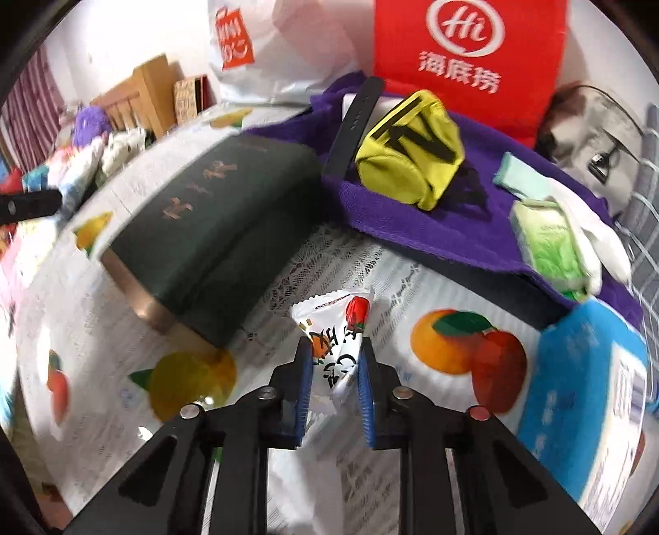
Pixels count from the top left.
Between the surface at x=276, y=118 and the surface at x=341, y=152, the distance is 16.8 cm.
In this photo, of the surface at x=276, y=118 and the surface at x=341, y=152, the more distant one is the surface at x=276, y=118.
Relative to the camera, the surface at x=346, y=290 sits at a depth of 12.7 cm.
